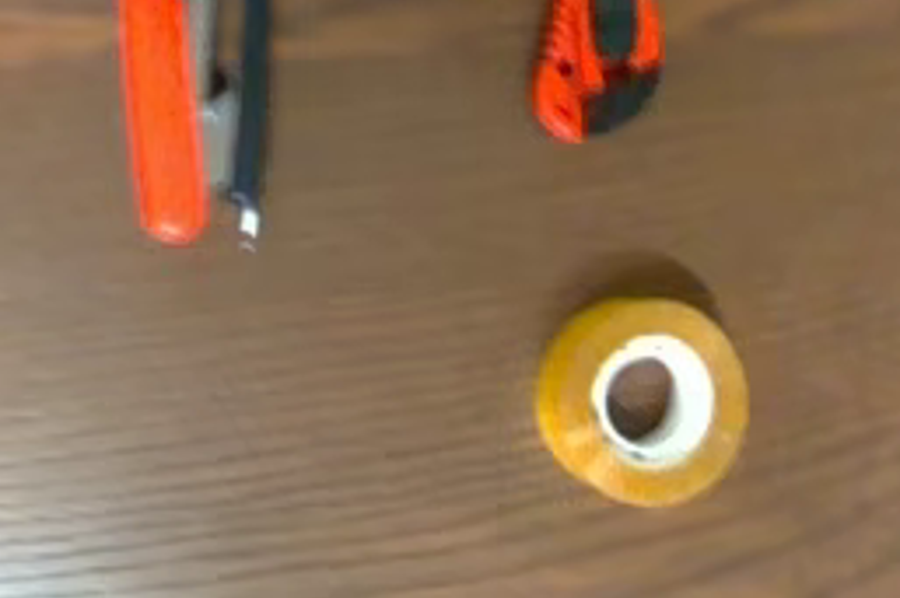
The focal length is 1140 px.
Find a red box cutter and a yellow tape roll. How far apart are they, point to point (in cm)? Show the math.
Red box cutter: at (590, 85), depth ≈ 31.5 cm
Yellow tape roll: at (653, 470), depth ≈ 30.6 cm
Difference in the image plane ≈ 10.6 cm
Depth difference = 31.5 - 30.6 = 0.9 cm
Total distance = √(difference in the image plane² + depth difference²) = √(10.6² + 0.9²) = 10.6 cm
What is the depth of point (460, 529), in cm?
31.6
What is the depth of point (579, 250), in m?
0.32
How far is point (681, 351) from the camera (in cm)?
31.0
